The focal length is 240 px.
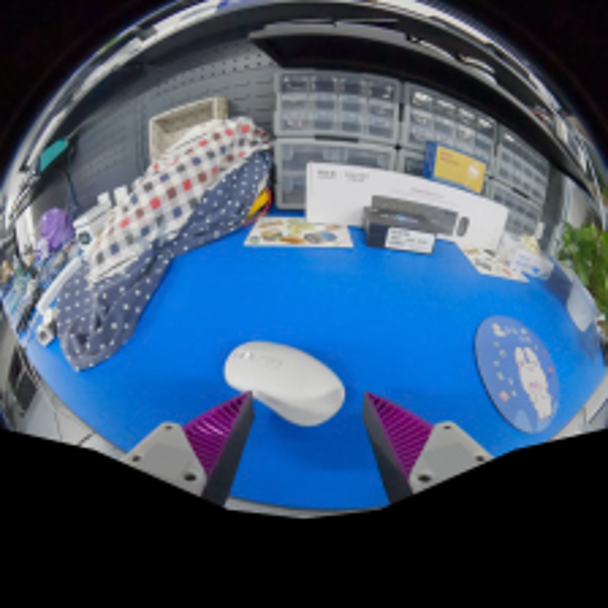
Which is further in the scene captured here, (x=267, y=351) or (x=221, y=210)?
(x=221, y=210)

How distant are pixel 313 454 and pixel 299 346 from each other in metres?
0.123

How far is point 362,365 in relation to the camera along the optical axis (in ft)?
0.806

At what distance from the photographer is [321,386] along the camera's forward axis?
195 mm

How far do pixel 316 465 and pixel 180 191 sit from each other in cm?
46.3

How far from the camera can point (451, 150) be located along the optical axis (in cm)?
34.9

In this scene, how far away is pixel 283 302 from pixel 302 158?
36.8 cm

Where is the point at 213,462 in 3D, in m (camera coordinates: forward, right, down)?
(0.074, -0.037, 0.065)

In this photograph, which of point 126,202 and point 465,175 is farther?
point 465,175

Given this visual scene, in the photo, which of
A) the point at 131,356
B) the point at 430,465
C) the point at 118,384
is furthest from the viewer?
the point at 131,356

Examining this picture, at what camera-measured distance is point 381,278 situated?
0.366m

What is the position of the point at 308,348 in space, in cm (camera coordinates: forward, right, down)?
(26.2, 0.4, 5.1)

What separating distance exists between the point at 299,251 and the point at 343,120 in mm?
325

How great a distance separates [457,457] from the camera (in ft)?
0.207

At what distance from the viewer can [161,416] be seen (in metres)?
0.187

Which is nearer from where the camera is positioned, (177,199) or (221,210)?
(177,199)

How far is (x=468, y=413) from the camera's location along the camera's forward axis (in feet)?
0.620

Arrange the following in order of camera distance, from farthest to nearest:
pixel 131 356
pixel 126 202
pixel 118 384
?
pixel 126 202, pixel 131 356, pixel 118 384

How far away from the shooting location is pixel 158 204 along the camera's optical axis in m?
0.338

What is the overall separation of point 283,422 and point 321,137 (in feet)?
1.782

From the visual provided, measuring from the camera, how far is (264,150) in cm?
48.2

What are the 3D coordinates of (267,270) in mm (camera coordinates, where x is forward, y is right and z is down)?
(377, -60, -53)

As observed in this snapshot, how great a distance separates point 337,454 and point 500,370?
0.784ft
